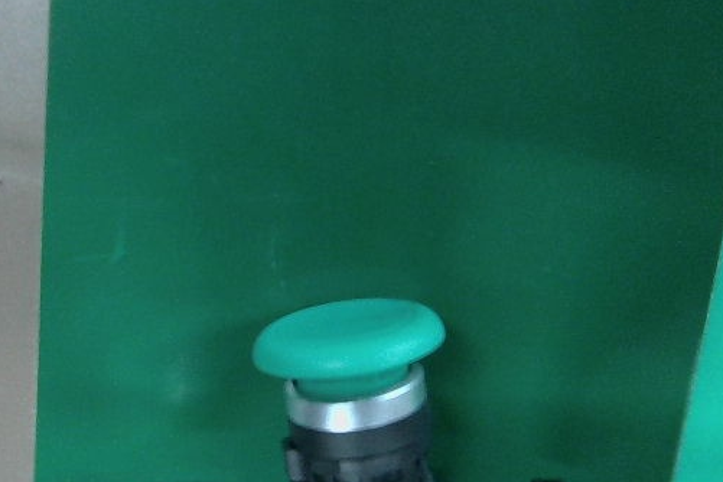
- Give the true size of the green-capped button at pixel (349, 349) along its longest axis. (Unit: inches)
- 1.6 inches.
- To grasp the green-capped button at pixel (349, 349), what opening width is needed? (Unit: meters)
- 0.021 meters.
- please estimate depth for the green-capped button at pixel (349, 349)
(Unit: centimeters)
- 13.5 centimeters.
